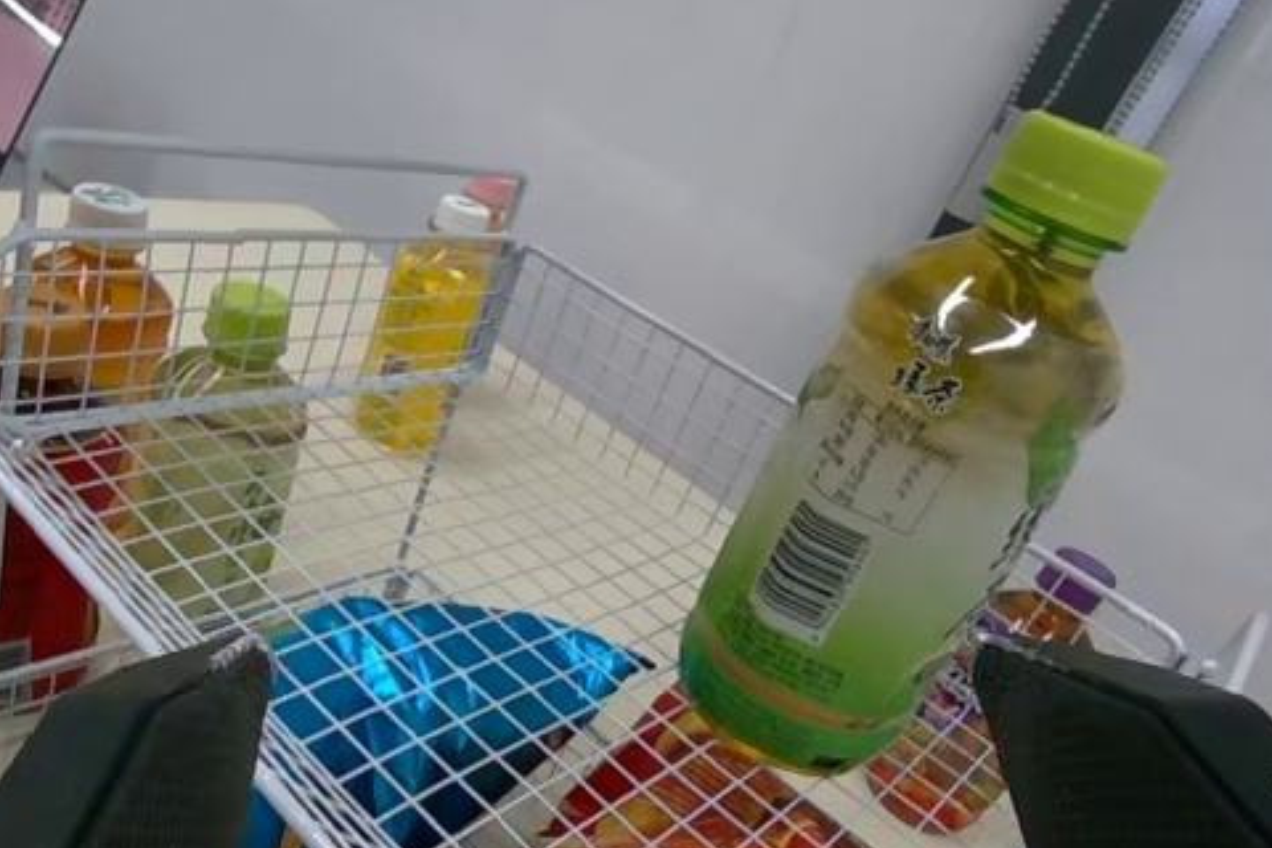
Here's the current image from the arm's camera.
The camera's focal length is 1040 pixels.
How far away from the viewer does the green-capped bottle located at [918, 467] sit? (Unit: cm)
approx. 21 cm
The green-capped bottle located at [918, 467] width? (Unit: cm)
approx. 6 cm
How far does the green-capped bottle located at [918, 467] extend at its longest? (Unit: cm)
approx. 15 cm
